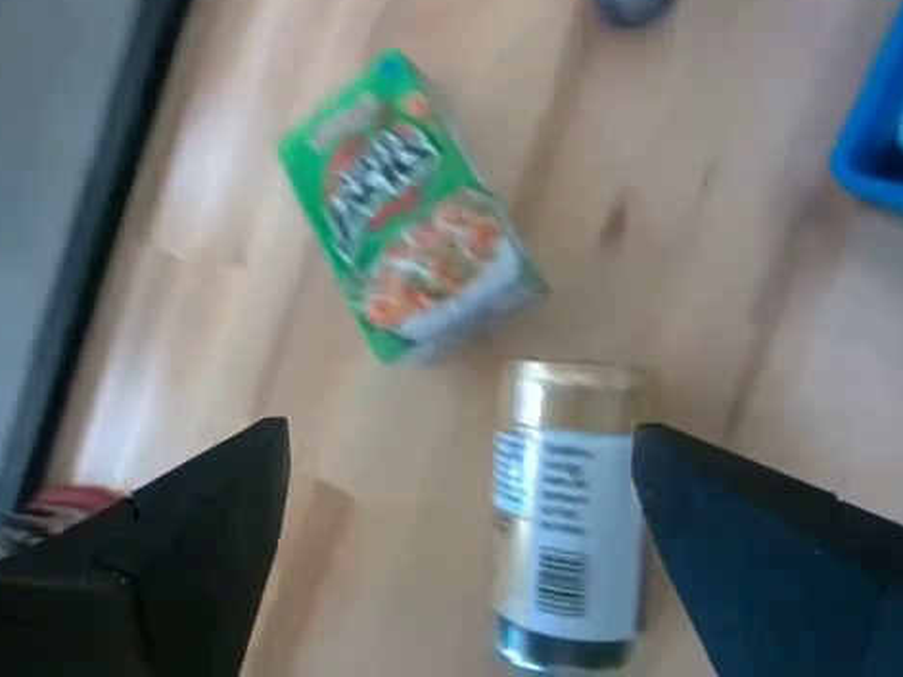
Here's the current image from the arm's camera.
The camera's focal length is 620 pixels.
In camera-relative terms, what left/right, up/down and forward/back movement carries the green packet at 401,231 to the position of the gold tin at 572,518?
0.058 m right, 0.106 m down, 0.049 m back
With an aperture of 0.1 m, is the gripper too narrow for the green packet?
no
